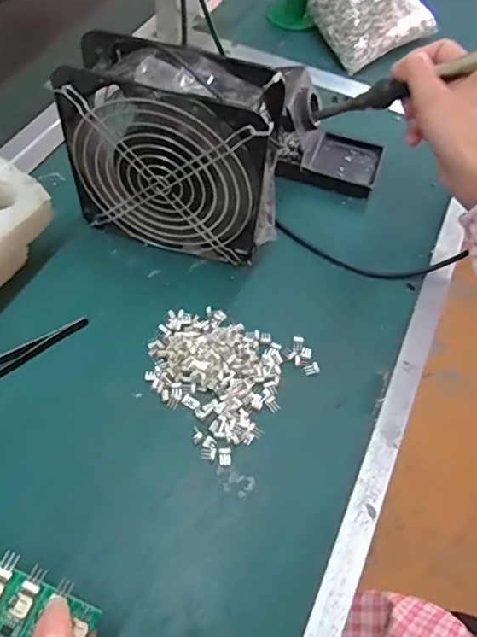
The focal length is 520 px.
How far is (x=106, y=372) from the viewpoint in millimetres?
377

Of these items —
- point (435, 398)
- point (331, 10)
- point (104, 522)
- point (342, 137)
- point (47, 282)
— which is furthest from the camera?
point (435, 398)

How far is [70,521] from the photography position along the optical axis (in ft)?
1.070

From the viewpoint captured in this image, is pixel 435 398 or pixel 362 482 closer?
pixel 362 482

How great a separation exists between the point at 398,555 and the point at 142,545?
0.930 metres

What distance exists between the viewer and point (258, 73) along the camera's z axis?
13.71 inches

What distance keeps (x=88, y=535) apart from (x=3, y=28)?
640 millimetres

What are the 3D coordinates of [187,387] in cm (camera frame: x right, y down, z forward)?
(-3.7, 4.9, 37.4)

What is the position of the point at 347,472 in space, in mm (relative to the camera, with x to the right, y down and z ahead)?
(74, 105, 358)

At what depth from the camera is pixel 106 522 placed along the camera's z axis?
328mm

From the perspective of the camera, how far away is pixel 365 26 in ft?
1.933

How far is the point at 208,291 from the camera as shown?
1.389 ft

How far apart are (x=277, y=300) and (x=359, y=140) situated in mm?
214

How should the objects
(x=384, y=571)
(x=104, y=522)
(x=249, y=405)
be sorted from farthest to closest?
1. (x=384, y=571)
2. (x=249, y=405)
3. (x=104, y=522)

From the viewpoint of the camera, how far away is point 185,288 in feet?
1.395

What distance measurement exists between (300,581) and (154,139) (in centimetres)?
29.9

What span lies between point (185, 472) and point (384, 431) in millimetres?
141

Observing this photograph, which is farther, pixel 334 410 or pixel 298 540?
pixel 334 410

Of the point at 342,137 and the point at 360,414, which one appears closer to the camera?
the point at 360,414

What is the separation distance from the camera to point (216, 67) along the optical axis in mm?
350

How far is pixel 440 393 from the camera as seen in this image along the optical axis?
1217 mm

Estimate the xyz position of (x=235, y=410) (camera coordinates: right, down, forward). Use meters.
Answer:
(-0.003, 0.064, 0.365)

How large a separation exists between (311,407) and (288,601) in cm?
12.7
